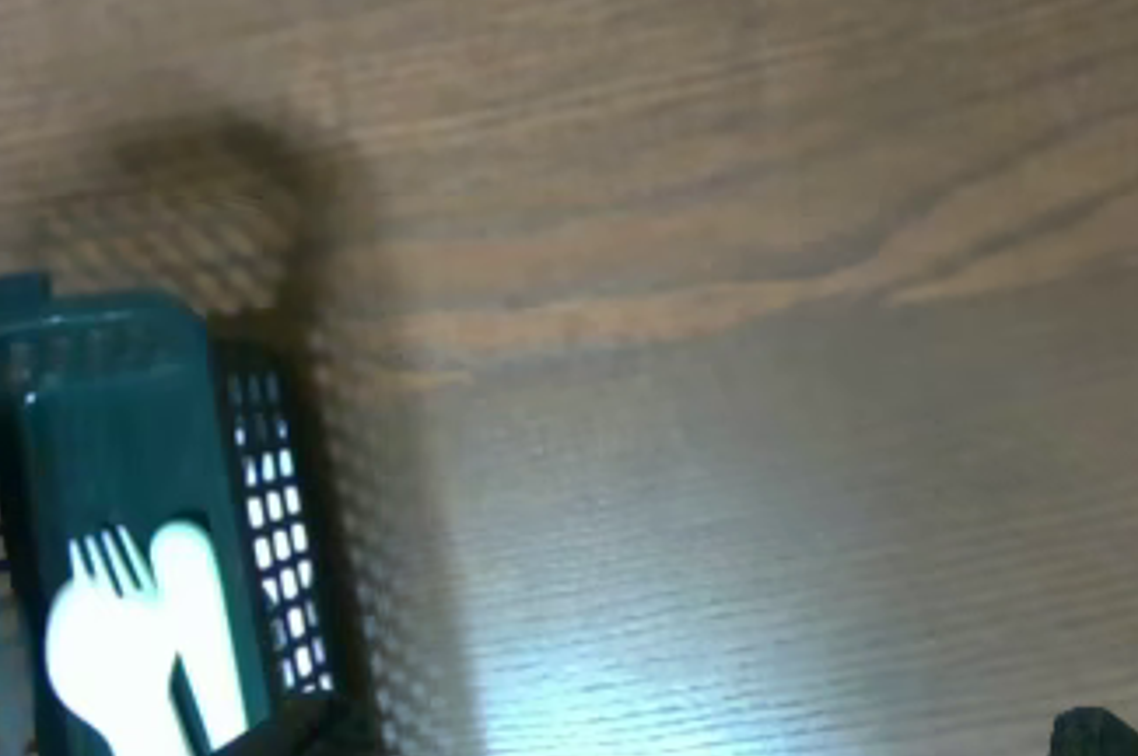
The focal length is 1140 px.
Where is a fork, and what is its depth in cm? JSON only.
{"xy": [106, 638], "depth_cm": 38.2}
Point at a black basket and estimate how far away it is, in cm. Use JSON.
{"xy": [22, 418], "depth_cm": 38.9}
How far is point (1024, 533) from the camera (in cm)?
36.8
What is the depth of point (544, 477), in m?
0.382
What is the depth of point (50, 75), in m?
0.394
